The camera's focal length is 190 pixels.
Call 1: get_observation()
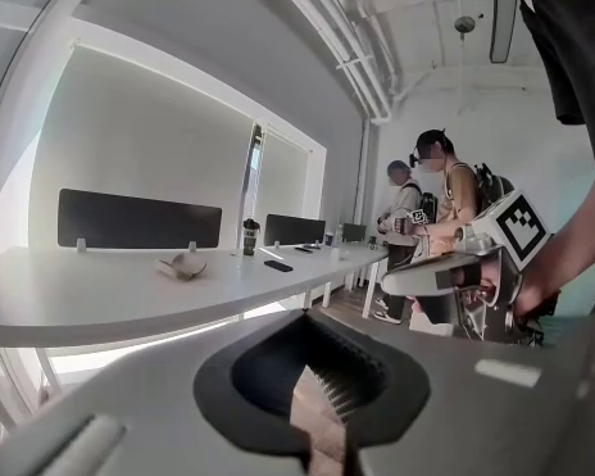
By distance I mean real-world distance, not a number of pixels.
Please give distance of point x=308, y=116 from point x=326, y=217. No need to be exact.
1.2 meters
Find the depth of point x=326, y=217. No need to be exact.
2.3 meters
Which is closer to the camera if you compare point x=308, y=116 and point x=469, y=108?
point x=308, y=116
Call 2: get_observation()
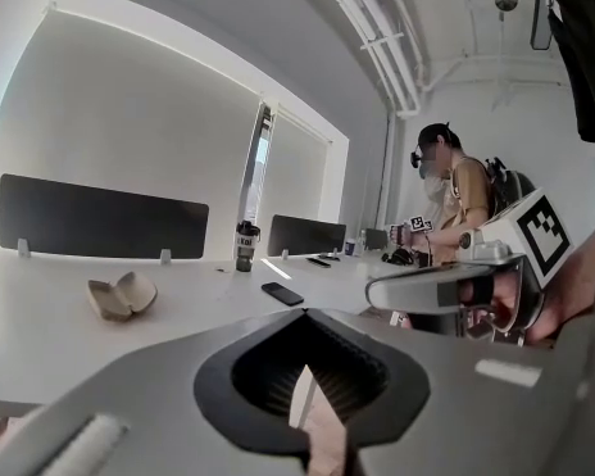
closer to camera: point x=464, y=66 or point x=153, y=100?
point x=153, y=100
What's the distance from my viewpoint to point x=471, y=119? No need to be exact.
2.1 meters
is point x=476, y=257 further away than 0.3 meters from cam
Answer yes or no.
no
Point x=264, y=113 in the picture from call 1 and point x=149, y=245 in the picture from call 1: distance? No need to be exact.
1.3 meters
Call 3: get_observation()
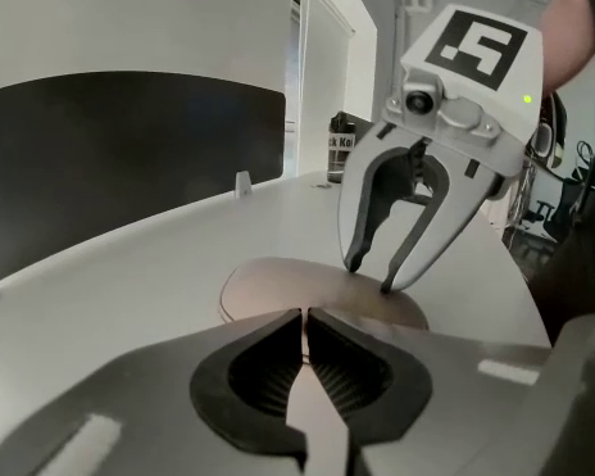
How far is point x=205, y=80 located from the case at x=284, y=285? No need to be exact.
0.4 meters
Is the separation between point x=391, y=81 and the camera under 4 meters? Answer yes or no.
yes
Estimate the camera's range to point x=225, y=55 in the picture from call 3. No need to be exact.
0.4 meters
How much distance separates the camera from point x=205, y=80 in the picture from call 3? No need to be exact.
0.3 meters
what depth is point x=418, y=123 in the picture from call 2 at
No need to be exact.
2.6 meters
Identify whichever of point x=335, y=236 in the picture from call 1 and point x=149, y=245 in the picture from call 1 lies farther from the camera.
point x=335, y=236 in the picture from call 1
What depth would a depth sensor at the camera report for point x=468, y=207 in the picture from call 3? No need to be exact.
0.1 meters
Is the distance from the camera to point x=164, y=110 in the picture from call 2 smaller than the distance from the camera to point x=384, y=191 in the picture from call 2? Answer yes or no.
yes
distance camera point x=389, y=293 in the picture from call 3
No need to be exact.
0.1 meters
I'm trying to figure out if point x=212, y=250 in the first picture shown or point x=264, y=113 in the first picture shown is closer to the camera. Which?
point x=212, y=250 in the first picture shown
